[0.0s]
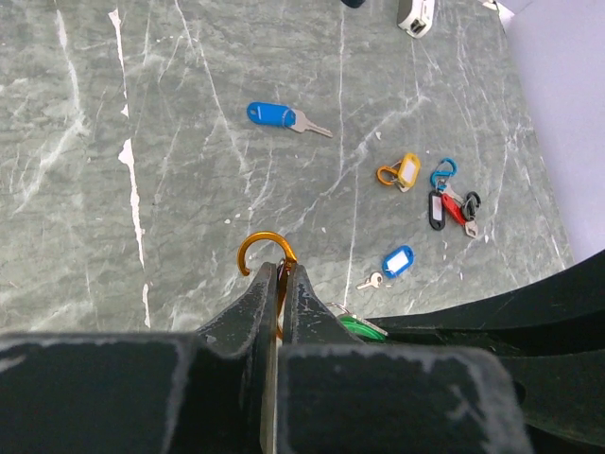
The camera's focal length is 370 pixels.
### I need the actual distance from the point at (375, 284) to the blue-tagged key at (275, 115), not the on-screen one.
approx. 7.4 inches

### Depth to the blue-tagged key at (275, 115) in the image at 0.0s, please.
approx. 13.7 inches

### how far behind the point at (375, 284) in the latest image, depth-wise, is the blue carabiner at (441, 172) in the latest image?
approx. 3.1 inches

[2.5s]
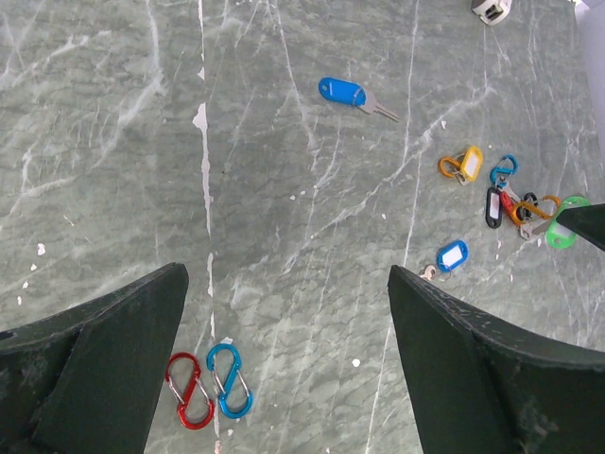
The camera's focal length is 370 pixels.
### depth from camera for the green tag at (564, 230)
approx. 12.8 inches

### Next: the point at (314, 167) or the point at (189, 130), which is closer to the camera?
the point at (189, 130)

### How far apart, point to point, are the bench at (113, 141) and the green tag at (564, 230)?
approx. 14.7 inches

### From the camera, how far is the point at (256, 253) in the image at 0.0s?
approx. 12.4 inches

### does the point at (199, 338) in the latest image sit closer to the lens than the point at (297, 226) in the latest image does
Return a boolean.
true

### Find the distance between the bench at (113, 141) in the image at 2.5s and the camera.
approx. 9.7 inches

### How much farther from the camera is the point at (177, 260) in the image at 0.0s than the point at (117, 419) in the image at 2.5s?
7.3 inches

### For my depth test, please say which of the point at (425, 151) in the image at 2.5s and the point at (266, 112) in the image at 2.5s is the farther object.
the point at (425, 151) in the image at 2.5s

